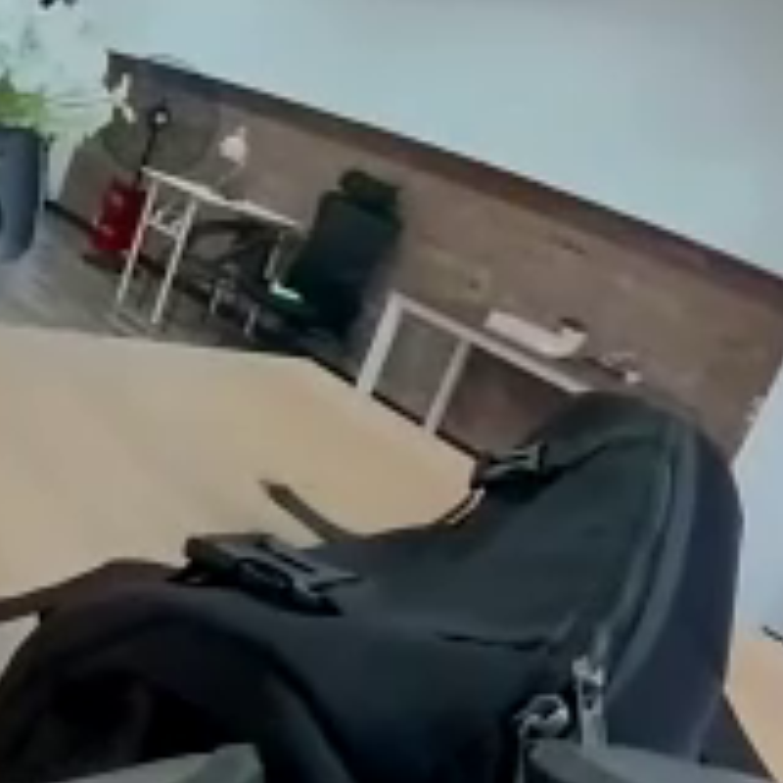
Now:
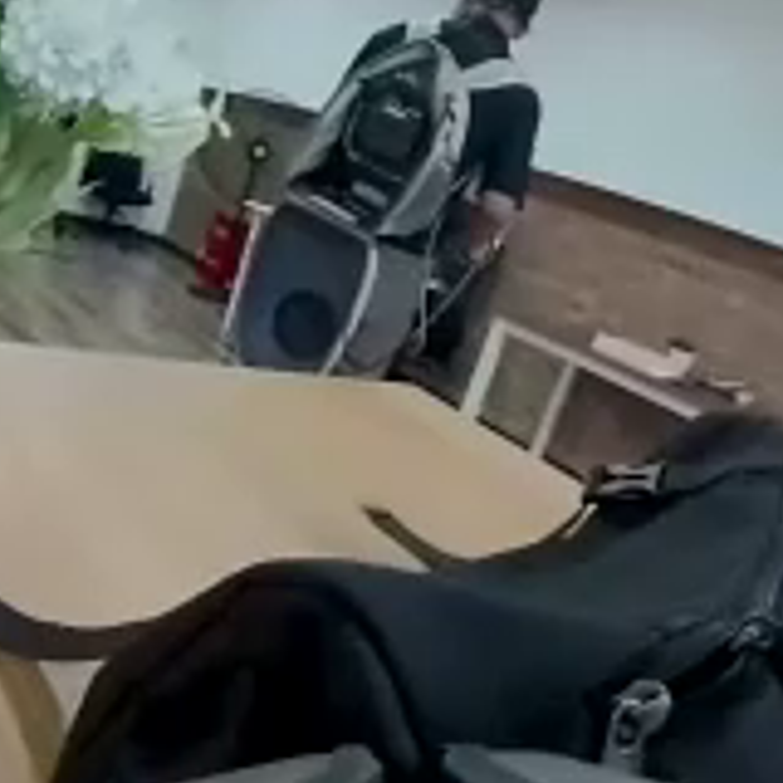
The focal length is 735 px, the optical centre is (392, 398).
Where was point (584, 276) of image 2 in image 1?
[480, 255]
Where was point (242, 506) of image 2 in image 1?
[142, 481]
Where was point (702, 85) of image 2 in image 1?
[602, 72]
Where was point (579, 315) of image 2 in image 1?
[475, 293]
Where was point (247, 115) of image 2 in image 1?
[147, 80]
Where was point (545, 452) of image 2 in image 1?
[438, 427]
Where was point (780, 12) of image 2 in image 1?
[682, 4]
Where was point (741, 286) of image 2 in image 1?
[631, 268]
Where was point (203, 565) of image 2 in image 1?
[103, 537]
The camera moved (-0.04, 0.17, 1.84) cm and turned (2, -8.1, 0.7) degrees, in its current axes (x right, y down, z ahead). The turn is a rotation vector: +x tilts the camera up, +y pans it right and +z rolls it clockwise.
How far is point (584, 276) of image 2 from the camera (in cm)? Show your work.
Same point in image 1: (480, 255)
Lens distortion: small
Without the rotation = (480, 255) rotated by (-2, 8.1, -0.7) degrees = (585, 276)
Disparity in x = 585 - 584 = 1 px, too small to triangulate
Depth ~ 341.1 cm
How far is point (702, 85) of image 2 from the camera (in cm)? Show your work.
Same point in image 1: (602, 72)
Lens distortion: too large to triangulate
Depth ~ 298.2 cm
